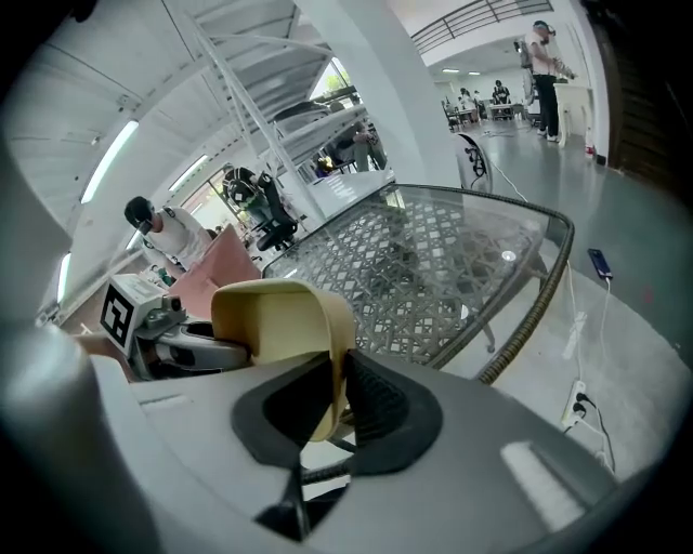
Could you check which is nearer to the camera, point x=384, y=329 or point x=340, y=237?
Answer: point x=384, y=329
What depth does the camera see point x=284, y=228 at?
Answer: 199.3 centimetres
Let me know the depth of point x=399, y=200.
Answer: 48.1 centimetres
is point x=260, y=212 behind point x=375, y=338 depth-wise
True or false?
Answer: true
Depth reading at point x=407, y=290?
Answer: 25.5 centimetres
